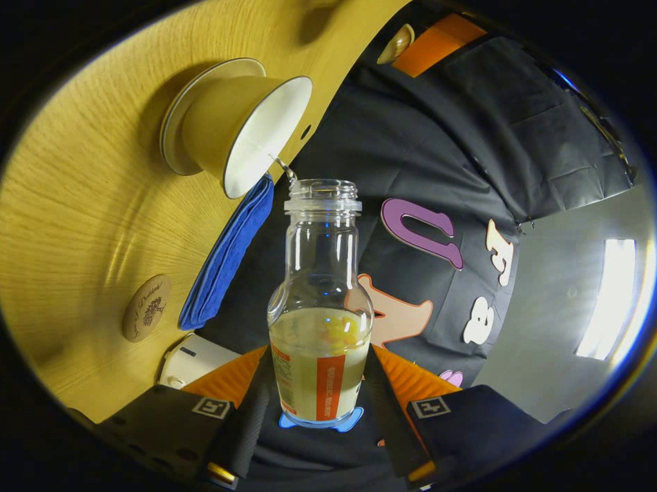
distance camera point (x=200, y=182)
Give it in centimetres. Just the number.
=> 20.3
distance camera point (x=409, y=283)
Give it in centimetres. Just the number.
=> 65.4
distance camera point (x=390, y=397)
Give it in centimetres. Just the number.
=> 7.4
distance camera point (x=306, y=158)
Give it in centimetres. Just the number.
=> 64.2
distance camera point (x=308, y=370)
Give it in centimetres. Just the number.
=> 9.7
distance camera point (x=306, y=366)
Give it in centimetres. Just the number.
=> 9.7
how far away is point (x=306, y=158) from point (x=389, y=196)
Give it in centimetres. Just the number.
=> 29.5
